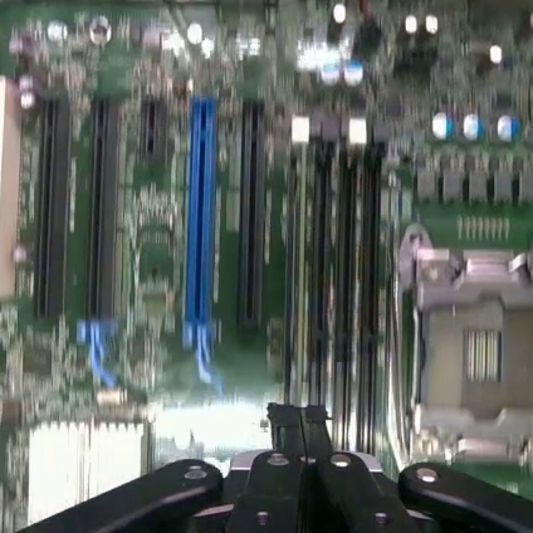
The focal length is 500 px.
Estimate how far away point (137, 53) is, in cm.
20.7
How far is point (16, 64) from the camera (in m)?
0.205
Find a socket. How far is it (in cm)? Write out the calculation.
Location: (483, 351)
Endpoints: (487, 250), (503, 462)
Size in the image = √((503 − 487)² + (462 − 250)²) = 213 px
Physical size ≈ 8.5 cm
Depth = focal length × physical size / size in the image = 500 × 8.5 / 213 = 20.0 cm
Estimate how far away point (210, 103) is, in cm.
19.8
